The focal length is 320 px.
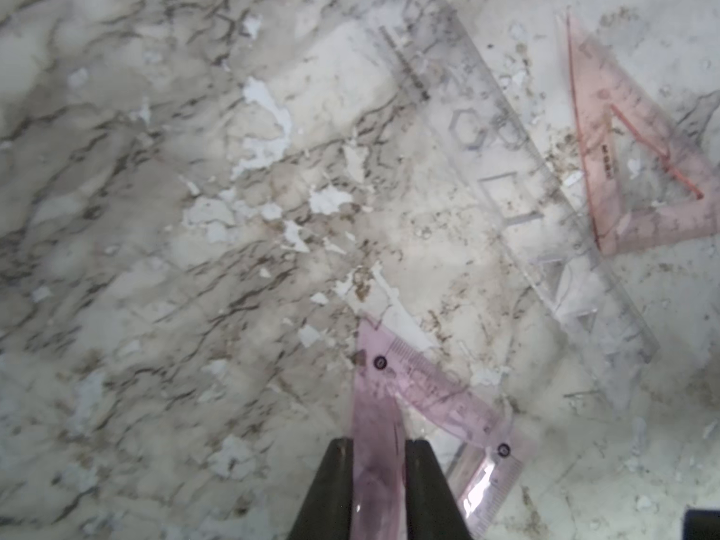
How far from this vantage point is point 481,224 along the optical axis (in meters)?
0.10

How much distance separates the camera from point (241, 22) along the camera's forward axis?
92 mm

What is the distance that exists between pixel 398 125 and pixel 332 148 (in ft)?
0.07

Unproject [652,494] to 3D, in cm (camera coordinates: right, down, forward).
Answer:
(10.7, 7.6, 11.0)

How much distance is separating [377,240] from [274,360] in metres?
0.04

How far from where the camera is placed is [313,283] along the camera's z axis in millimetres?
94

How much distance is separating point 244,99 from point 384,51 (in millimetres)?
44

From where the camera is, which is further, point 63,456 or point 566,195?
point 566,195

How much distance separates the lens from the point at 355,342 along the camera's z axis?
0.311 feet

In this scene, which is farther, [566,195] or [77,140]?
[566,195]

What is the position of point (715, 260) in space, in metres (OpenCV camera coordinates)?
(0.136, -0.004, 0.116)

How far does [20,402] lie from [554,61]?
0.18 meters

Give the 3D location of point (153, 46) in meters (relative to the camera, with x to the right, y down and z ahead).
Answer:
(-0.055, -0.056, 0.089)

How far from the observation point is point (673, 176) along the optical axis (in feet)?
0.37

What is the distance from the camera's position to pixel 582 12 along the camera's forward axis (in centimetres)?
10.9

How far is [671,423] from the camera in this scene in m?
0.11

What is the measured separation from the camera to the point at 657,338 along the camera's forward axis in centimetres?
11.1

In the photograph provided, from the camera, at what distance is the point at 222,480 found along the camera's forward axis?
89 mm

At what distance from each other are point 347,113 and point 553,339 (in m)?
0.10

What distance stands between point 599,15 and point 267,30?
0.375 ft
